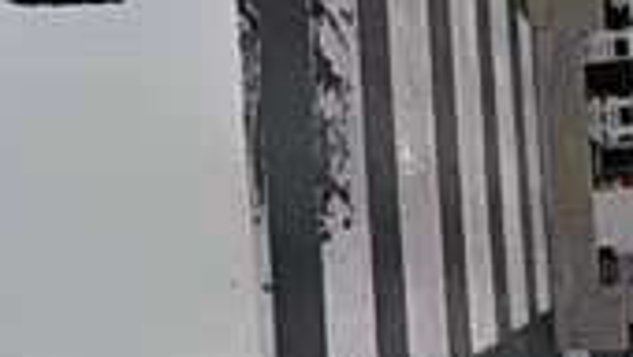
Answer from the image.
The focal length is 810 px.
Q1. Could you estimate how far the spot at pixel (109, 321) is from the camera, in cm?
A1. That's 48 centimetres.

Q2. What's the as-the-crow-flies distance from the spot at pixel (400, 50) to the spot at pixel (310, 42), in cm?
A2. Looks like 87 centimetres.

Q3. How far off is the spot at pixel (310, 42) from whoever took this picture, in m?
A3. Depth: 2.57 metres.

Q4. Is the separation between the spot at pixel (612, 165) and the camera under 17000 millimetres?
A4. yes

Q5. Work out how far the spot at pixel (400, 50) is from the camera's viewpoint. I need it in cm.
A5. It's 335 centimetres away.

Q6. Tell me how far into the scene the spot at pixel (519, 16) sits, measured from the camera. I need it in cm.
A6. Somewhere near 585 centimetres.

